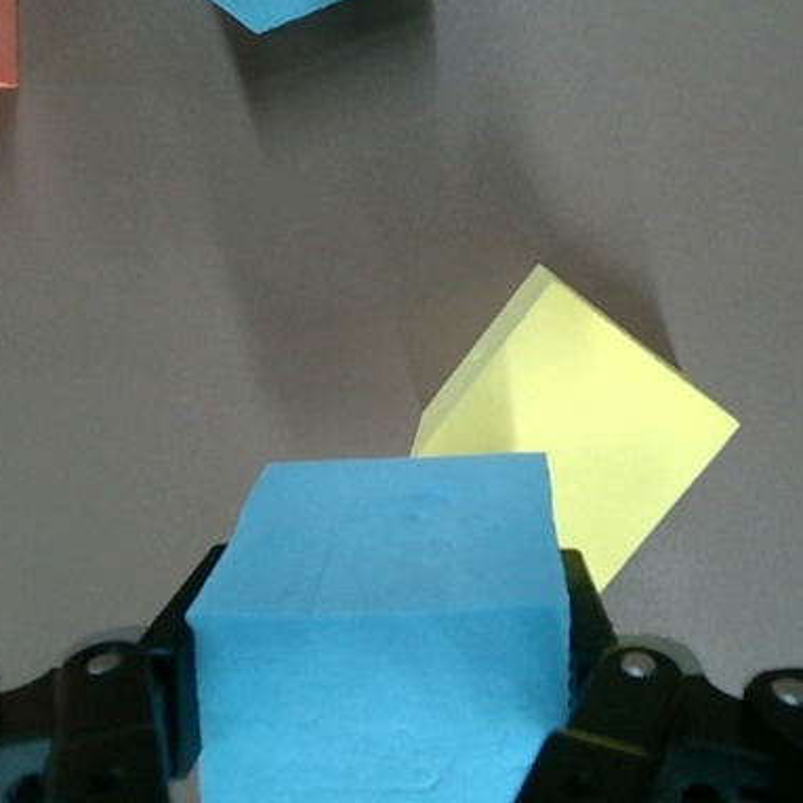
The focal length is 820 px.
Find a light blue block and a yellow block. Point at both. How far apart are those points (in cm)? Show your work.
Light blue block: at (381, 614), depth ≈ 12.0 cm
Yellow block: at (558, 383), depth ≈ 20.6 cm
Difference across the image ≈ 4.6 cm
Depth difference = 20.6 - 12.0 = 8.6 cm
Total distance = √(difference across the image² + depth difference²) = √(4.6² + 8.6²) = 9.8 cm
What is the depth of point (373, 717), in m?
0.122
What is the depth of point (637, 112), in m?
0.254
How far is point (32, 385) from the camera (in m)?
0.273
